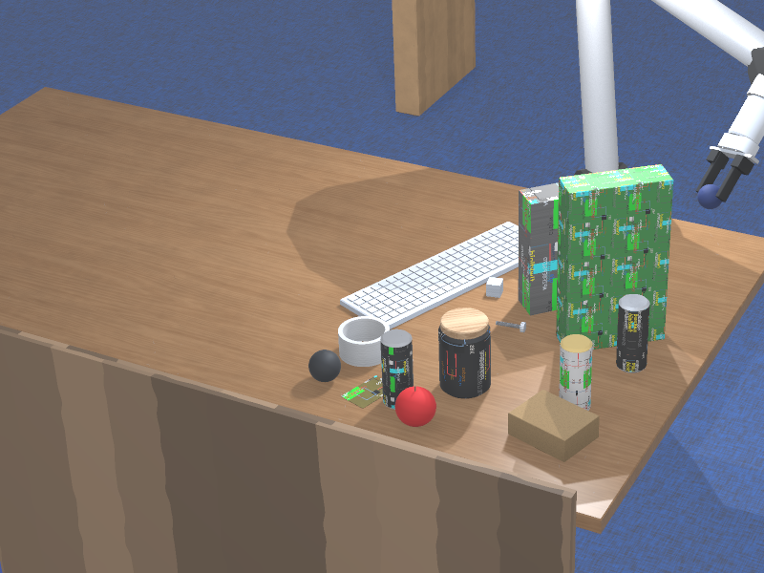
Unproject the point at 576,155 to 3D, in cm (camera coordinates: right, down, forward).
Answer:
(59.2, -40.0, 524.2)

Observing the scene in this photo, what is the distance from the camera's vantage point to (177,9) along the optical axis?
20.909 feet

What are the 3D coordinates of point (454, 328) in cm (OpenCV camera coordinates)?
(12.1, 7.1, 288.5)

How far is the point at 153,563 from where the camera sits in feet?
9.832

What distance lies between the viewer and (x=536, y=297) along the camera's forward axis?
3.148m

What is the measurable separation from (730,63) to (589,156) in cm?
261.0

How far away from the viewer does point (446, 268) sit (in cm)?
328.7

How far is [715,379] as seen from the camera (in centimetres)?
419.3

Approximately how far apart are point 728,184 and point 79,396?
3.763 feet

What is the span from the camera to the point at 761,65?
2.929 meters

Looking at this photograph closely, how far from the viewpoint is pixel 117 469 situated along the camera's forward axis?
2919 millimetres

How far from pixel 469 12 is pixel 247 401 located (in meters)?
3.212

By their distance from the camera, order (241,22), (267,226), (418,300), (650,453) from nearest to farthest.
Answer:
(650,453)
(418,300)
(267,226)
(241,22)

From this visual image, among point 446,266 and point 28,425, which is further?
point 446,266

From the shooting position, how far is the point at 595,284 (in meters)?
2.989

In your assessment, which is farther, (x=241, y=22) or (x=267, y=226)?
(x=241, y=22)

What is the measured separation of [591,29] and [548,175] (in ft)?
6.283
